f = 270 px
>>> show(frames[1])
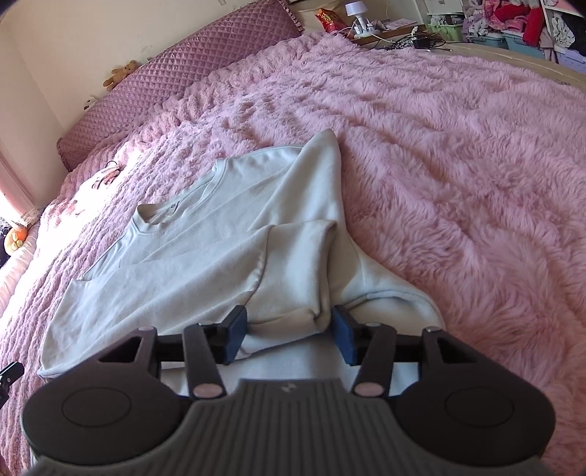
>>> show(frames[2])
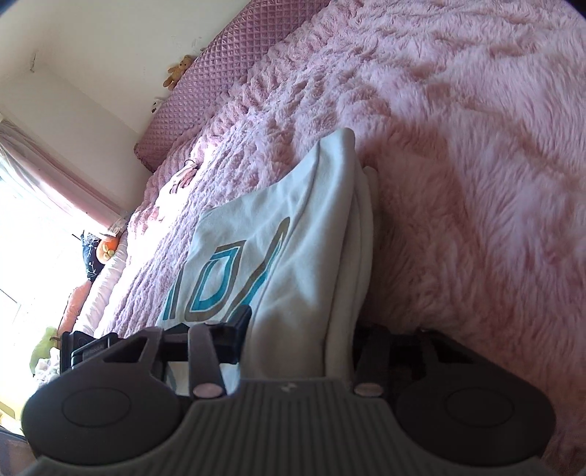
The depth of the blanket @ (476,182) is 107 mm.
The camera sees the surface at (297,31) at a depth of 1202 mm.
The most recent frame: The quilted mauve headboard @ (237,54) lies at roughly 1438 mm from the camera.
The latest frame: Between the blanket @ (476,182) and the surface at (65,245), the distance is 2845 mm.
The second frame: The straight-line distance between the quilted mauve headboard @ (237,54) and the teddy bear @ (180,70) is 591 mm.
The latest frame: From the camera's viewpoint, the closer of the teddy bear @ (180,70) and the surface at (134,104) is the teddy bear @ (180,70).
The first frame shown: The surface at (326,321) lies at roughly 138 mm from the camera.
